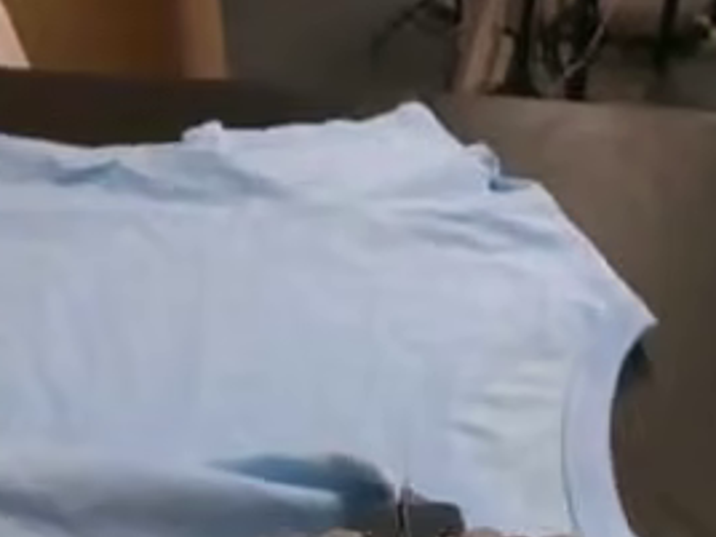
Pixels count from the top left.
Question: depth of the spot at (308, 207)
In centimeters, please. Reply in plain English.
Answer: 46.8cm, roughly.

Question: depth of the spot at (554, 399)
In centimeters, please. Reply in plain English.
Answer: 33.3cm, roughly.

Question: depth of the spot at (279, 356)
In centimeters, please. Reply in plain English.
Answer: 35.8cm, roughly.

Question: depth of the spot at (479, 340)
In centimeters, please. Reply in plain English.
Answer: 36.5cm, roughly.

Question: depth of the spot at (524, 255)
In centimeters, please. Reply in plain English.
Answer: 42.2cm, roughly.

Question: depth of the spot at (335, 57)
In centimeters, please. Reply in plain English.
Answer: 333.0cm, roughly.

